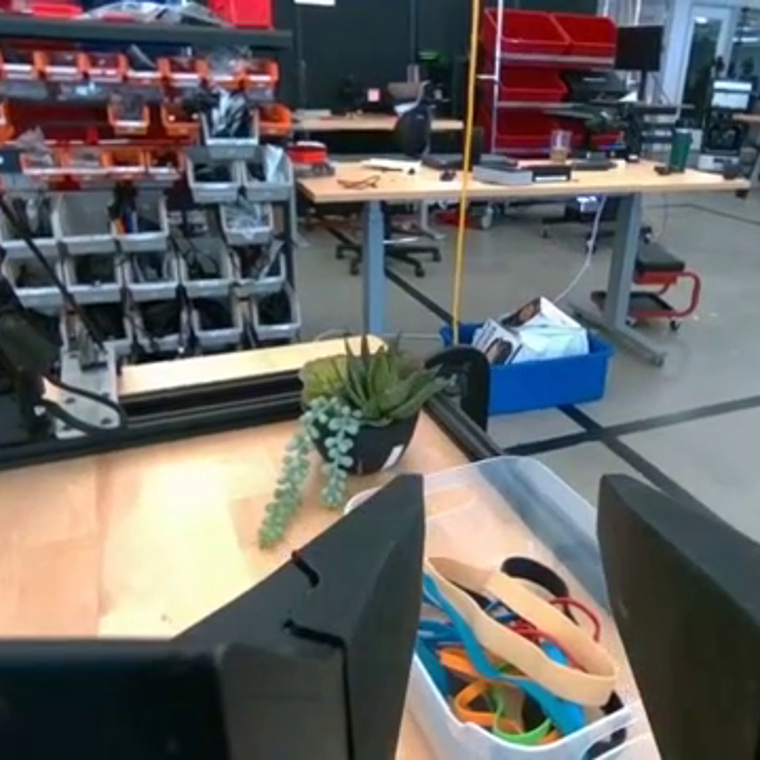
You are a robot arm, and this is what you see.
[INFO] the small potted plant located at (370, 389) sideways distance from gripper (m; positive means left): 0.068
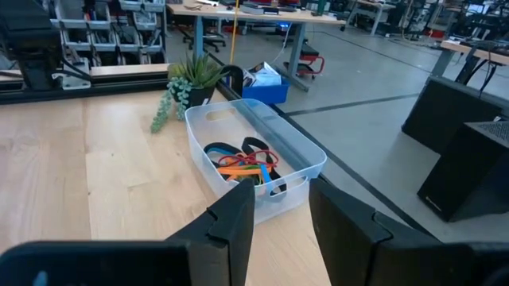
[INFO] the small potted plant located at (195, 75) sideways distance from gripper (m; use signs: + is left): 0.132
